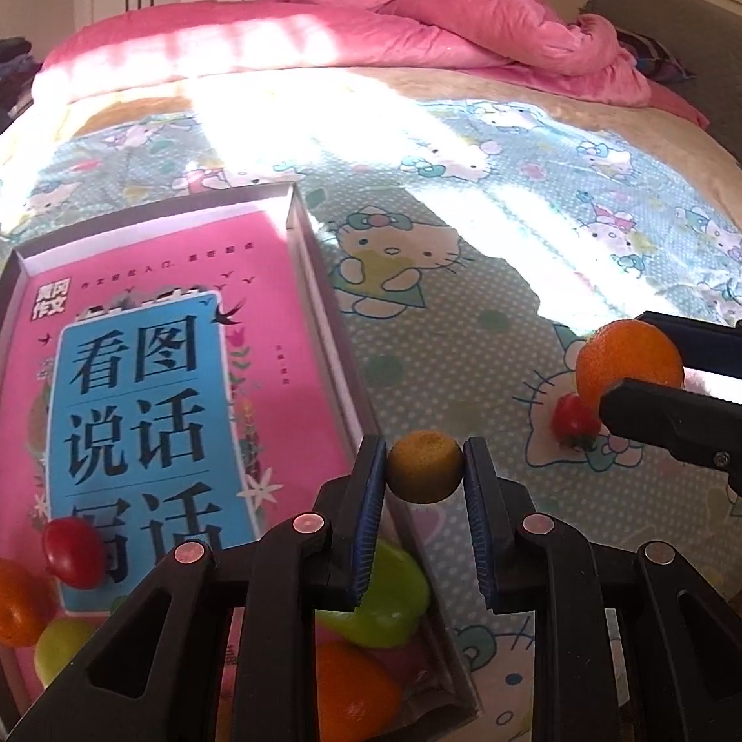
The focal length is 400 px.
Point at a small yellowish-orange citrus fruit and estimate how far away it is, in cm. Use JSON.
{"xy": [424, 466], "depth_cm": 10.8}
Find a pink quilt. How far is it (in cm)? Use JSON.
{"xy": [437, 13], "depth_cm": 55.8}
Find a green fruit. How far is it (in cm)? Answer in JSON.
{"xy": [395, 604], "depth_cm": 10.8}
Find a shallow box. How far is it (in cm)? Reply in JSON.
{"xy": [308, 252], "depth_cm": 21.0}
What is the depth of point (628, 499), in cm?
18.9
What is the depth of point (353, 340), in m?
0.216
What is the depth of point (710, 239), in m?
0.408
